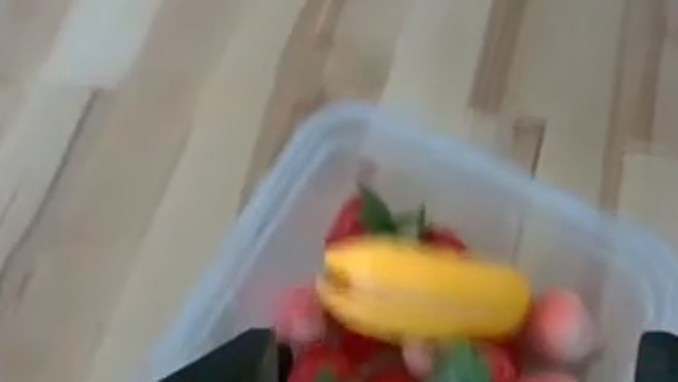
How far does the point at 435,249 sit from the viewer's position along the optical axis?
0.31 meters

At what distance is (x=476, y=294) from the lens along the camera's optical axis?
280 mm

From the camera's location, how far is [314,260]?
0.34 meters

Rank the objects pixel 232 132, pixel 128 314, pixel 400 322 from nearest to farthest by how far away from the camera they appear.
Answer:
pixel 400 322
pixel 128 314
pixel 232 132

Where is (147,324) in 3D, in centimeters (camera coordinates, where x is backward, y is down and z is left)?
(-33.3, 6.3, 8.9)

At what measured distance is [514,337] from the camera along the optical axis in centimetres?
29.5

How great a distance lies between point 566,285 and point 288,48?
20.0cm

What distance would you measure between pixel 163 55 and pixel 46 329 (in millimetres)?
161

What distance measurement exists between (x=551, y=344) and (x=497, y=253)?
64mm

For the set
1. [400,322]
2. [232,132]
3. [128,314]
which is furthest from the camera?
[232,132]

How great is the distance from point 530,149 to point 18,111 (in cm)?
27.3

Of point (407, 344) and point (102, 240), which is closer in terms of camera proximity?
point (407, 344)

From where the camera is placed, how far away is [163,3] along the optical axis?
41.8 cm

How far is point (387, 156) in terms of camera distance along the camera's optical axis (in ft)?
1.22

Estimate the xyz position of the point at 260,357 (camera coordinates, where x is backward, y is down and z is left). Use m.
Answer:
(-0.094, 0.022, 0.010)

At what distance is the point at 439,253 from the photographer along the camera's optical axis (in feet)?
0.95

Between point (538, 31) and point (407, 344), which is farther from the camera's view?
point (538, 31)

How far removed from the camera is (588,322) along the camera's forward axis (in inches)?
11.80

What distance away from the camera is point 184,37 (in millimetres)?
407

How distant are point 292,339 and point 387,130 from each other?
13.0cm

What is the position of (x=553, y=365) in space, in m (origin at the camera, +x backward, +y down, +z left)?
(-0.315, 0.082, -0.101)

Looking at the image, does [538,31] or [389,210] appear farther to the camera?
[538,31]

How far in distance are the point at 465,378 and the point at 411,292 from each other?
0.04 m
